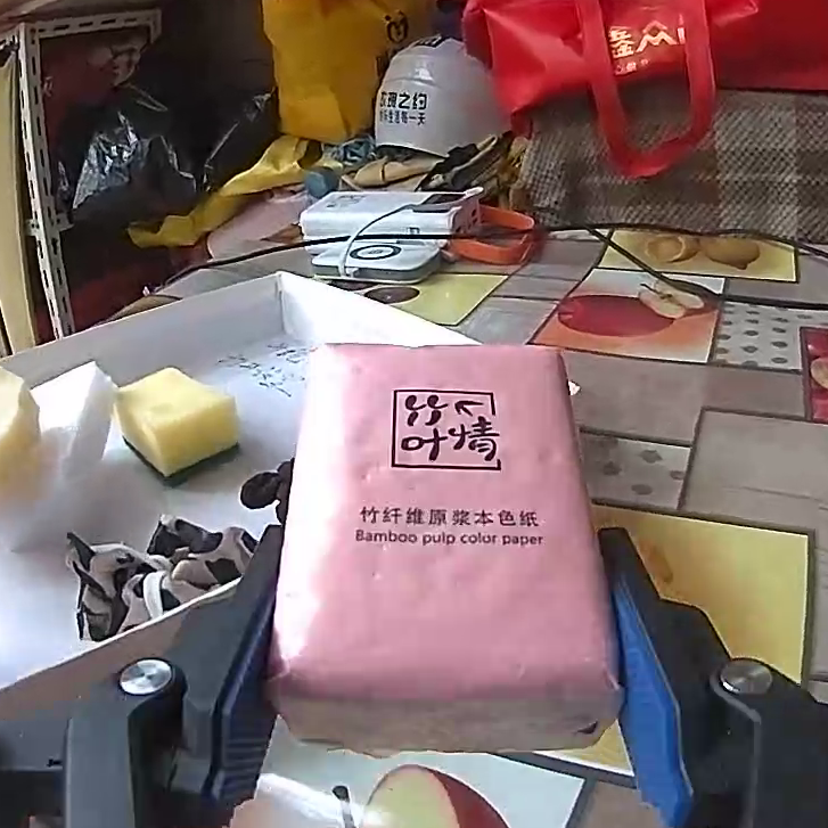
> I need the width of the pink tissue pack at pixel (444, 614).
46mm.
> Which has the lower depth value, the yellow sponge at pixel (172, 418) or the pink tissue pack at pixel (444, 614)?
The pink tissue pack.
